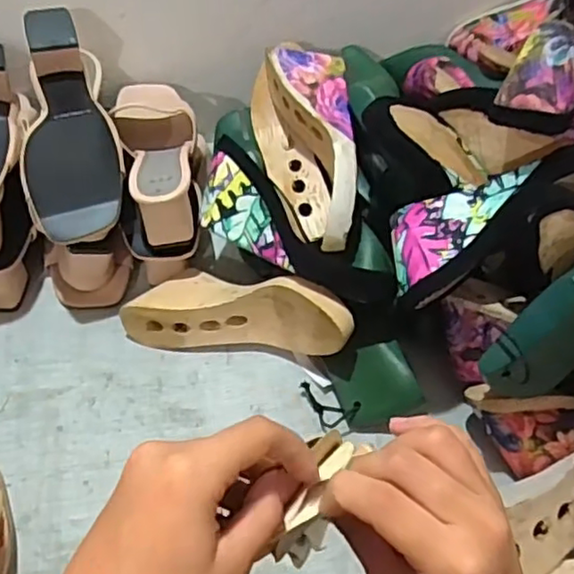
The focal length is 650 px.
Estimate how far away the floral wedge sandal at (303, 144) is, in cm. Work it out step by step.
Edge pixels: (293, 43), (322, 250)
Actual size ≈ 21.5 cm
Apparent size = √((322 - 293)² + (250 - 43)²) = 209 px
Depth = focal length · actual size / apparent size = 650 · 21.5 / 209 = 66.9 cm
